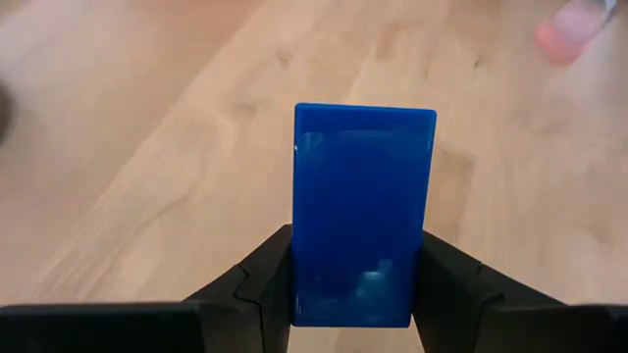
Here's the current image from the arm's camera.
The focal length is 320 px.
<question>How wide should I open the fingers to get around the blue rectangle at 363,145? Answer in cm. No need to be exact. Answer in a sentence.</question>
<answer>For the blue rectangle at 363,145, the width is 3cm.</answer>
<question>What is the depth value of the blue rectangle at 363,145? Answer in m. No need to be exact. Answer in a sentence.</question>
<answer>The camera sees the blue rectangle at 363,145 at a depth of 0.08m.</answer>
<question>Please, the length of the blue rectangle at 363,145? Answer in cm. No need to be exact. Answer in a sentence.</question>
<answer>Taking its longest dimension, the blue rectangle at 363,145 measures about 6cm.</answer>
